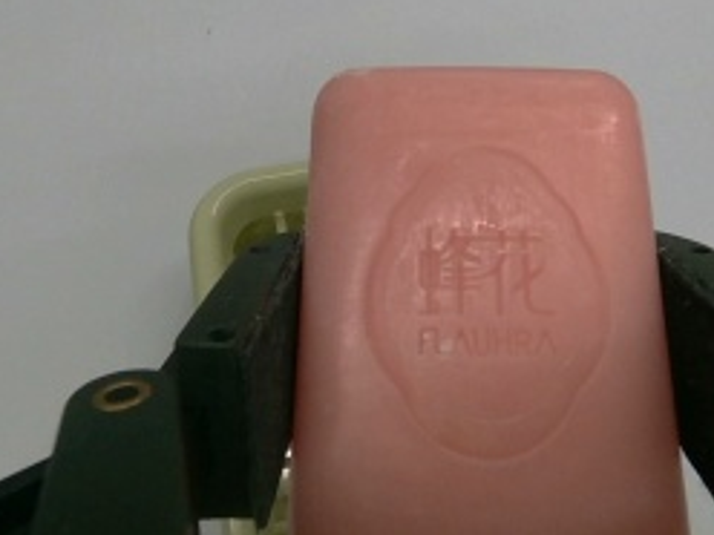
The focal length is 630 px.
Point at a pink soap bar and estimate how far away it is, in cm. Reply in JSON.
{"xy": [487, 470], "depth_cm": 7.2}
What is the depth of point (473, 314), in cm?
7.7
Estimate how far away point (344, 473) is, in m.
0.073
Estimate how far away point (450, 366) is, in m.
0.075
